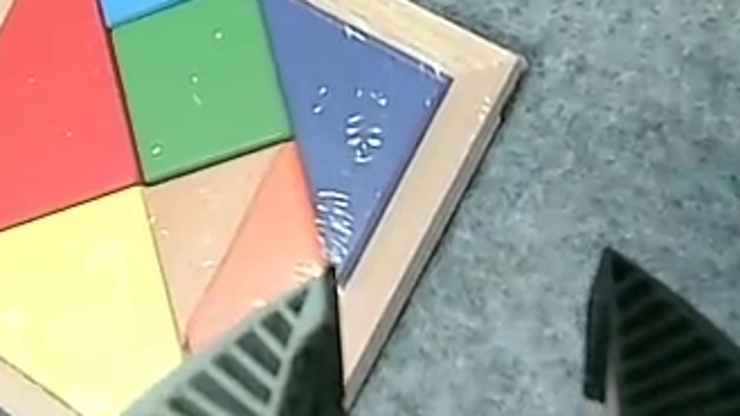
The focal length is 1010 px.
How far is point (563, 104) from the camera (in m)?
0.20
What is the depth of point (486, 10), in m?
0.20
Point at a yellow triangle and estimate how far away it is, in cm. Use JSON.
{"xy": [59, 293], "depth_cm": 21.7}
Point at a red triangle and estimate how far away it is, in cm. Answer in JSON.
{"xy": [39, 142], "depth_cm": 21.9}
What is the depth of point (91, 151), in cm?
21.6
